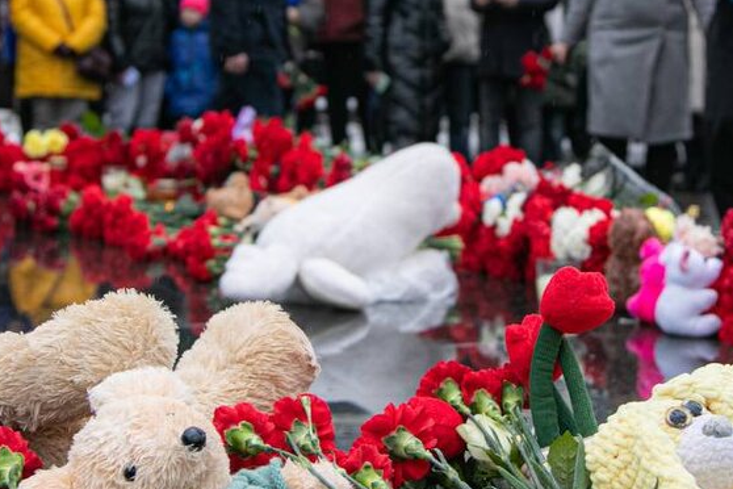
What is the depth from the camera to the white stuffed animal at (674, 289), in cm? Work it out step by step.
Edge pixels: (672, 241), (672, 336)
True size across the view ≈ 29.6 cm
Size in the image = 336 − 241 = 95 px
Focal length ≈ 1440 px
Depth = focal length × true size ÷ size in the image = 1440 × 29.6 ÷ 95 = 448.7 cm
